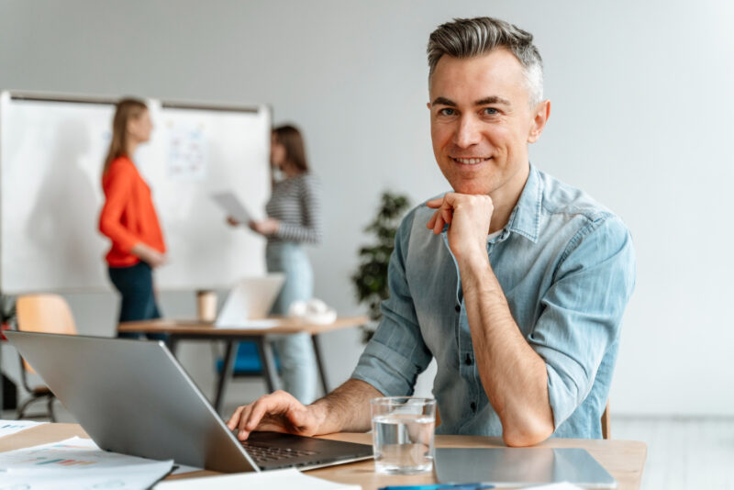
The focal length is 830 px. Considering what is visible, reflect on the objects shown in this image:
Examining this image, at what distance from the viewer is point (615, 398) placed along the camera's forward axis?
16.1ft

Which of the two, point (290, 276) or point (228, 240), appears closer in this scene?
point (290, 276)

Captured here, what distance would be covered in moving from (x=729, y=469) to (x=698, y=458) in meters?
0.21

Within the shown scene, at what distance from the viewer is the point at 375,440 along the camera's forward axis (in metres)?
0.97

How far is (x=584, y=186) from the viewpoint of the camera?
5.00 metres

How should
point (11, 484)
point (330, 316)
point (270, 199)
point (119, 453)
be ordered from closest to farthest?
point (11, 484), point (119, 453), point (330, 316), point (270, 199)

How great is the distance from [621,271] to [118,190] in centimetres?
342

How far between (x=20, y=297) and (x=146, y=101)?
6.45 ft

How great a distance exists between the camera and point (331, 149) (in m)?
5.49

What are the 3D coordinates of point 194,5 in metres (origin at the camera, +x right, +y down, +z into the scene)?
(-1.15, -1.61, 5.57)

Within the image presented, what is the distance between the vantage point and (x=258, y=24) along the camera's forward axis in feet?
18.1

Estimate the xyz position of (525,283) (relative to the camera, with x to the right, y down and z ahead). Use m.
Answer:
(0.26, 0.06, 1.38)

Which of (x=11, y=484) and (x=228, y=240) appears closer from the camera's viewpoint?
(x=11, y=484)

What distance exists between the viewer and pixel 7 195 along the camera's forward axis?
506cm

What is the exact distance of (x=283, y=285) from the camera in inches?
175

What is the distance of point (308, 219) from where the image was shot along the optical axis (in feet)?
15.0

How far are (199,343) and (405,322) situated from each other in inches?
168

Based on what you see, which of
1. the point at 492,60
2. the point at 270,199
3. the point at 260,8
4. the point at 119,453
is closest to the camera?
the point at 119,453

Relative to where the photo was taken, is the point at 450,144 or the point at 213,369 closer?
the point at 450,144

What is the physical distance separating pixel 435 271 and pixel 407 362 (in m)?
0.17

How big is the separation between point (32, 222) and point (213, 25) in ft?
5.73

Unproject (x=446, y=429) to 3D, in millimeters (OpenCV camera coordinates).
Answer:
(140, 326, 1460)

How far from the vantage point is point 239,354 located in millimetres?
5016
